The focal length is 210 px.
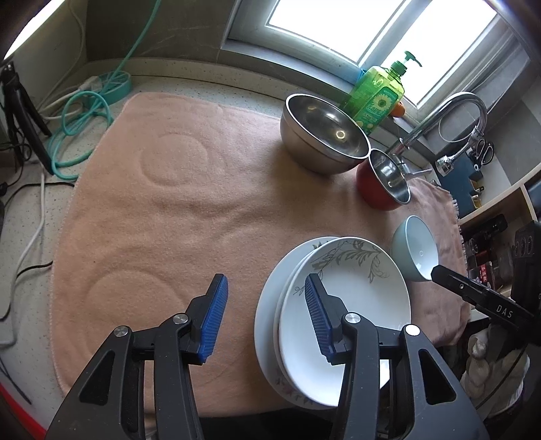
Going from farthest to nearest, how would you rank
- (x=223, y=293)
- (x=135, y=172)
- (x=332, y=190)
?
(x=332, y=190)
(x=135, y=172)
(x=223, y=293)

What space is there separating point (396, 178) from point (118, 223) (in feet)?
1.44

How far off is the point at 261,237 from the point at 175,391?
0.644ft

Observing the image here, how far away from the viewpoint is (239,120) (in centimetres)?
30.2

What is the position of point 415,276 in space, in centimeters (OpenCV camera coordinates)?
(21.8, 7.5, 24.1)

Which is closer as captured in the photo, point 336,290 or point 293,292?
point 293,292

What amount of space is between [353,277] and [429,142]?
0.76m

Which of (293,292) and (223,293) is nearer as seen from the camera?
(223,293)

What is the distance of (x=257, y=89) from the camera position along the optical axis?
40.9cm

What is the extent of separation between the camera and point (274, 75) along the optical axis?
15.31 inches

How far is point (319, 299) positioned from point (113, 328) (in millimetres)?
188

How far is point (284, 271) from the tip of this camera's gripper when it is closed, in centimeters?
7.1

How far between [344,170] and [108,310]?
1.091ft

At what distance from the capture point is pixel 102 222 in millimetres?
172

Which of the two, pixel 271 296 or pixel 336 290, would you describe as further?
pixel 336 290

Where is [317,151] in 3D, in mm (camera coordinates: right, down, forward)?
(63, -91, 241)

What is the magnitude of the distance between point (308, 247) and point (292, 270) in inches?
1.35

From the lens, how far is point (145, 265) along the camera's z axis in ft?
0.58

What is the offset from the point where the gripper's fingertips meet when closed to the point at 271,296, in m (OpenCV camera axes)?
(0.004, 0.031, 0.052)

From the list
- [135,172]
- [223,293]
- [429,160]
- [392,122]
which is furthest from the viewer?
[429,160]

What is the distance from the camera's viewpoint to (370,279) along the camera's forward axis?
226 millimetres

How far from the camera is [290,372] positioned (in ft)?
0.45

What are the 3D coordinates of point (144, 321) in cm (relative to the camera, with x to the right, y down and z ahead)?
(-11.4, 9.0, 15.5)

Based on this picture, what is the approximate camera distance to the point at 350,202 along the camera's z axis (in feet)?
1.01

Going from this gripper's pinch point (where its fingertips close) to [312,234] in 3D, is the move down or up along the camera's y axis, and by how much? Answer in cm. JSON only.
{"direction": "up", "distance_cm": 2.3}

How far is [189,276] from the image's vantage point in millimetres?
189

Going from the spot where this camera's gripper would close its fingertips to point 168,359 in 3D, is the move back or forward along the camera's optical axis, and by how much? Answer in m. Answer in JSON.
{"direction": "back", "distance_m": 0.077}
